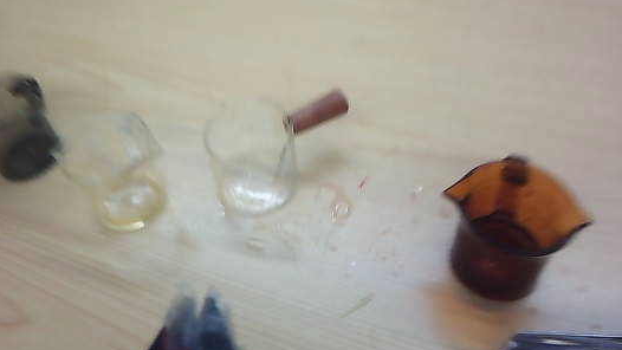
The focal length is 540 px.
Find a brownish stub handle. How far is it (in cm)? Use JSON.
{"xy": [331, 105], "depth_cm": 37.5}
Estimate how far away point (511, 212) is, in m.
0.32
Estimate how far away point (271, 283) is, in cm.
33.8
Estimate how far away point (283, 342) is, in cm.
31.3
